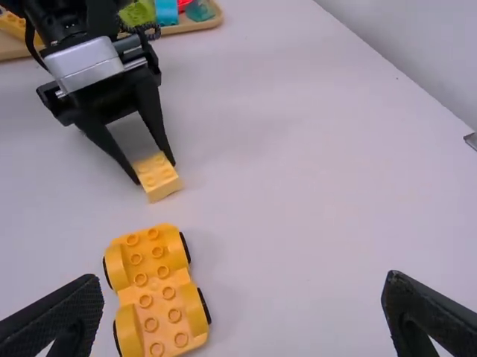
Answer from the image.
The left/right displacement of the pale yellow two-by-two-stud block relative to the tool tip is 7 cm to the left.
Along the tool axis, the pale yellow two-by-two-stud block sits beyond the tool tip by 17 cm.
